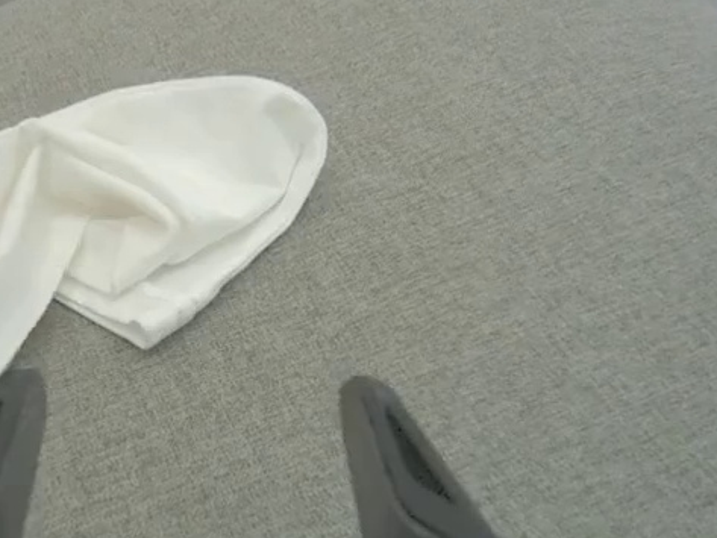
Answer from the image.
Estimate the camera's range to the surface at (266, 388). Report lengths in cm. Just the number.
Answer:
18.3
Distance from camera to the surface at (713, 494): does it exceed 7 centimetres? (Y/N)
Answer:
Y
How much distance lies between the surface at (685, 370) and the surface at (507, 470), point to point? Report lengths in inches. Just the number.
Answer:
2.0
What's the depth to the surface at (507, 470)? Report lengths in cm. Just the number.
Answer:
17.6
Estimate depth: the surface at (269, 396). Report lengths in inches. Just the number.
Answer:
7.2
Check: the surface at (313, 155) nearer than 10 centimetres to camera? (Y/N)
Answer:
N
